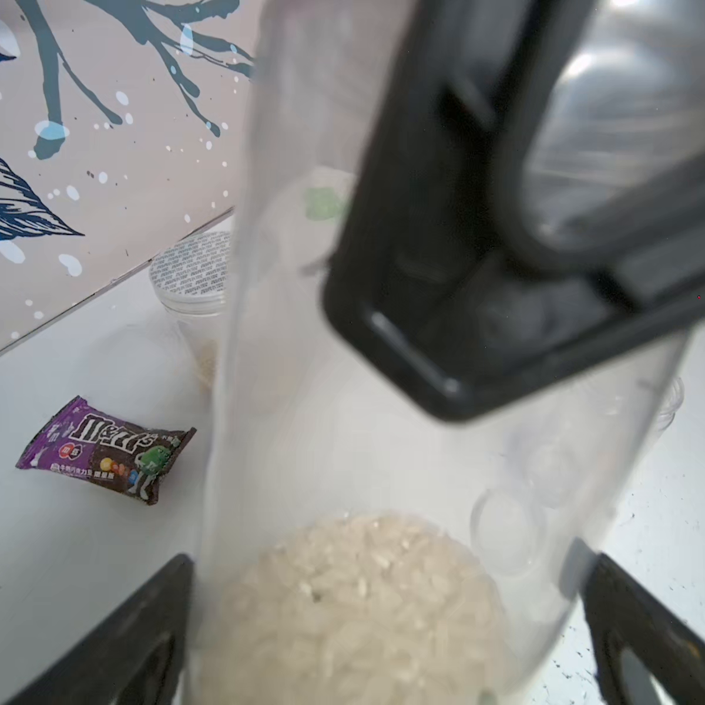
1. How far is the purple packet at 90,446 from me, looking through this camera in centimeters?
I'd estimate 30.1 cm.
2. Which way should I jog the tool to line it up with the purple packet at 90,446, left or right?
Left.
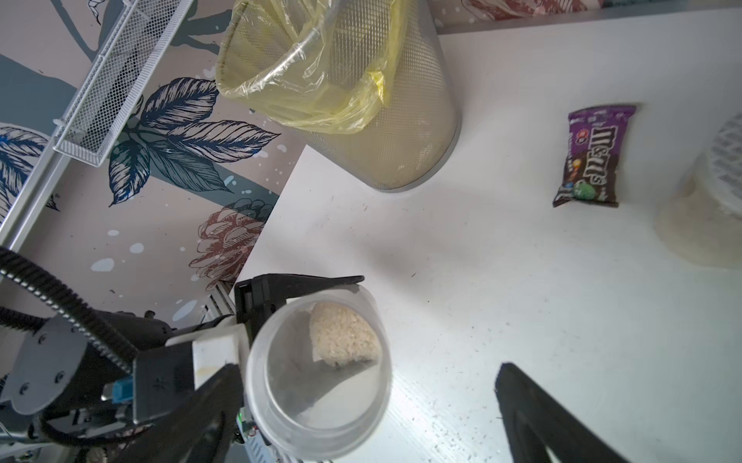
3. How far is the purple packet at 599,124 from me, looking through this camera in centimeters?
I'd estimate 30.7 cm.
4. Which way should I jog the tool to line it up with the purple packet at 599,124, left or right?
Right.
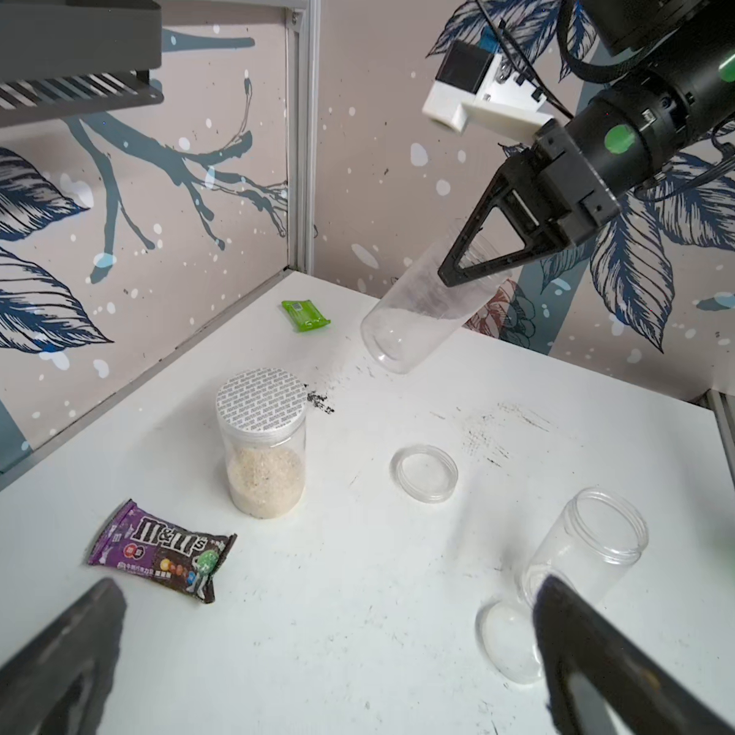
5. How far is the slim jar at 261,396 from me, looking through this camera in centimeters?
I'd estimate 38.2 cm.
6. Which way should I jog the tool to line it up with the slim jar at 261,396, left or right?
Left.
